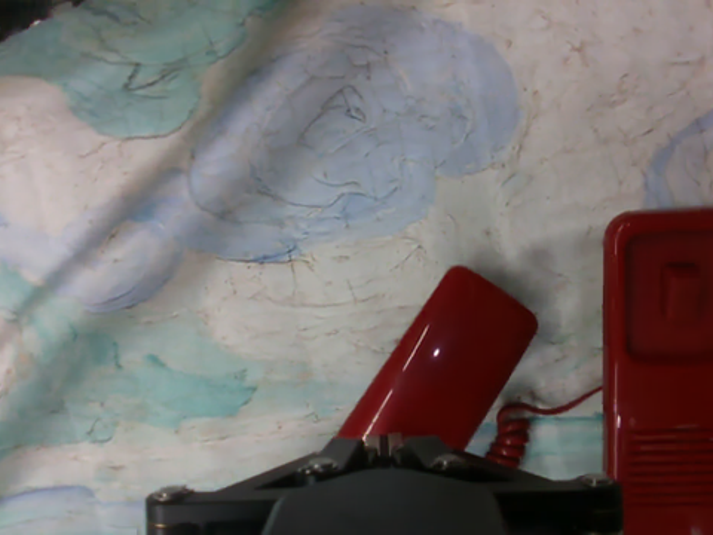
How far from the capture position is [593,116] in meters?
0.293

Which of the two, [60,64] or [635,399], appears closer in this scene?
[635,399]

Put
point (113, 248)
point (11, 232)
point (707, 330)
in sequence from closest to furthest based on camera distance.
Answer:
1. point (707, 330)
2. point (113, 248)
3. point (11, 232)

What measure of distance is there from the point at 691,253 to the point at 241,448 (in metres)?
0.210

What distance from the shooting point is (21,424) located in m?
0.305

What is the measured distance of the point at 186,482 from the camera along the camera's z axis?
31.6 cm

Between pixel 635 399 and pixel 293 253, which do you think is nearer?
pixel 635 399

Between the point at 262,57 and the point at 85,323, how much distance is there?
136 mm

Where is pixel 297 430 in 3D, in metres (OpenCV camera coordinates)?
(-0.027, 0.075, 0.311)

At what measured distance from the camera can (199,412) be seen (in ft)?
1.026

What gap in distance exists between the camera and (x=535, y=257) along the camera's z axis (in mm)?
299

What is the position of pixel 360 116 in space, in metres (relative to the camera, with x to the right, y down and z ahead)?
(0.002, -0.067, 0.297)

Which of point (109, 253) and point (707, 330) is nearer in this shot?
point (707, 330)

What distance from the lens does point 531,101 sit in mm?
294

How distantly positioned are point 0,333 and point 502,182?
232mm

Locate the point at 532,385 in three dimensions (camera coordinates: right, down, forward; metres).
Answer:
(0.081, 0.054, 0.303)

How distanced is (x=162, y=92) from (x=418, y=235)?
0.130 metres

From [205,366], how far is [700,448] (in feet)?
0.697

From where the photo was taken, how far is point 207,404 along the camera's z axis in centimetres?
31.2

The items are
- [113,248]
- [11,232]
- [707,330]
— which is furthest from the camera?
[11,232]

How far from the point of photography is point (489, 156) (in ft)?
0.972

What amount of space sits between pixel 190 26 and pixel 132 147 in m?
0.059

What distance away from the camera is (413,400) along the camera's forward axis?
27.3cm
